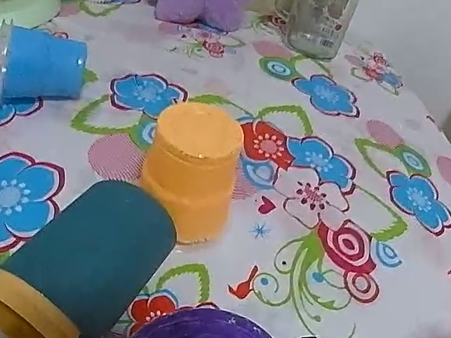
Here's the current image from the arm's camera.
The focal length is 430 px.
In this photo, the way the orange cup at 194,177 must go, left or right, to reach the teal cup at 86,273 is left.
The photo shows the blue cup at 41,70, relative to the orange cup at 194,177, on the left.
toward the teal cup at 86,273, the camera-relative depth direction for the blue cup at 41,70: closer
